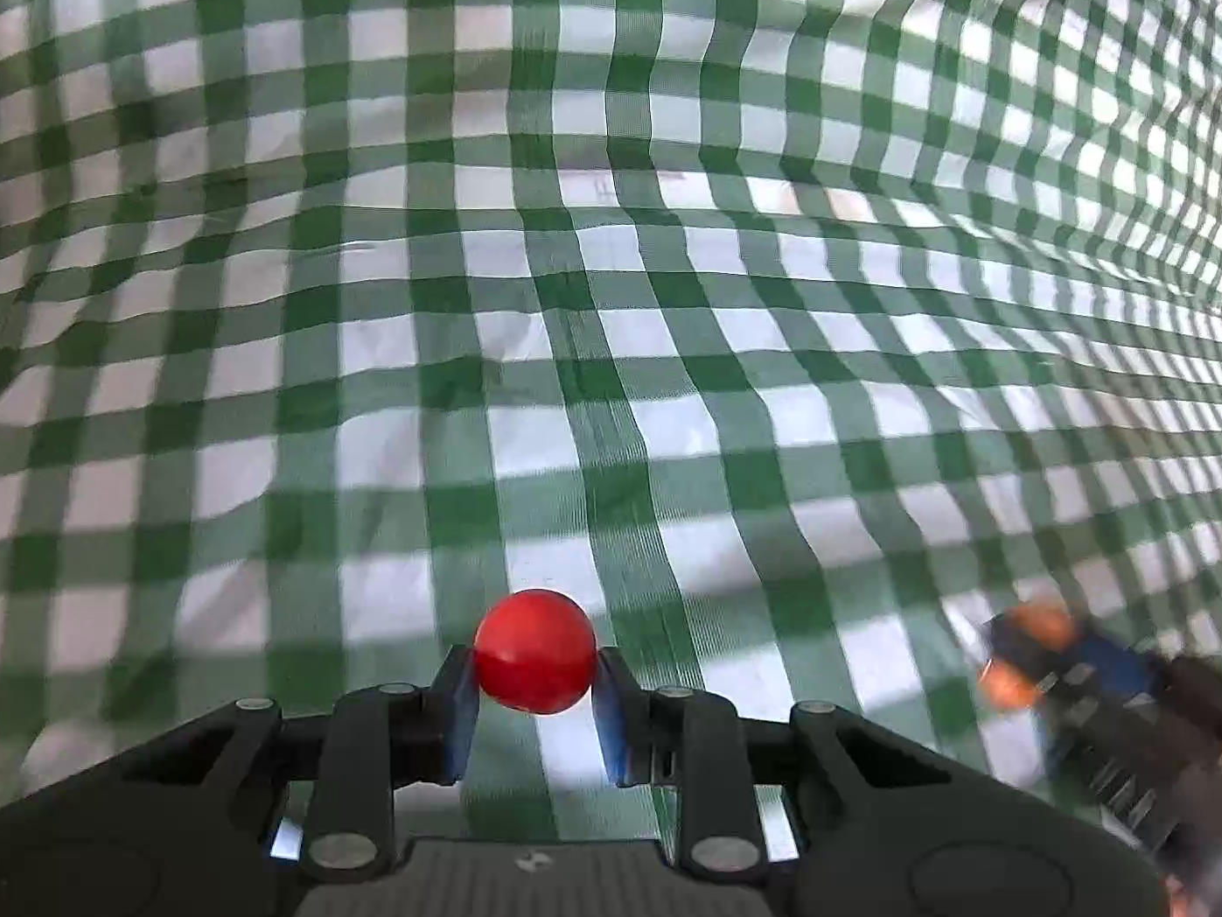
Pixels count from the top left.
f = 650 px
The physical width of the small red round fruit at 534,645 comes out to 1.1 in.
The distance of the small red round fruit at 534,645 from the green-and-white checked cloth at 772,293 is about 9.6 in.
